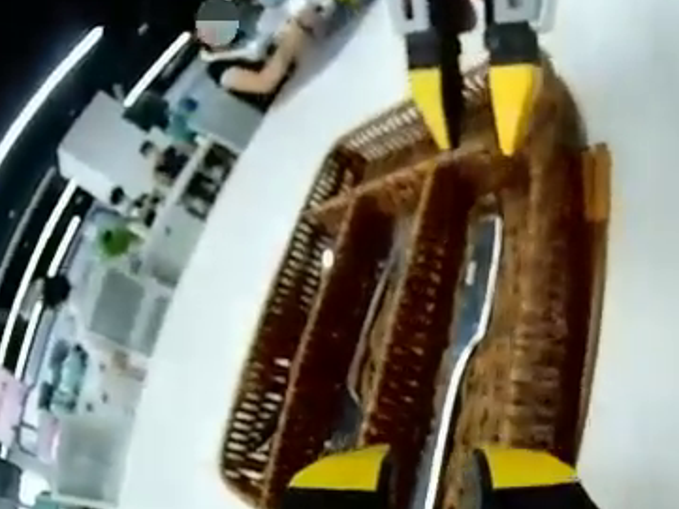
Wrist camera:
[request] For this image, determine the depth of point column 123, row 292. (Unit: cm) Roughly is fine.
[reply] Approximately 193 cm
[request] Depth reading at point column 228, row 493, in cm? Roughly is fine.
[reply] Approximately 34 cm
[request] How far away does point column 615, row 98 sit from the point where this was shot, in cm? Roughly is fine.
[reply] Approximately 20 cm
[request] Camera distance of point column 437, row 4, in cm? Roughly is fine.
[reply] Approximately 16 cm
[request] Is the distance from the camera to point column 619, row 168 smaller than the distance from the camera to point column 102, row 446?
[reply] Yes
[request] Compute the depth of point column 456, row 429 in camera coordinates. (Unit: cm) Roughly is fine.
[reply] Approximately 19 cm
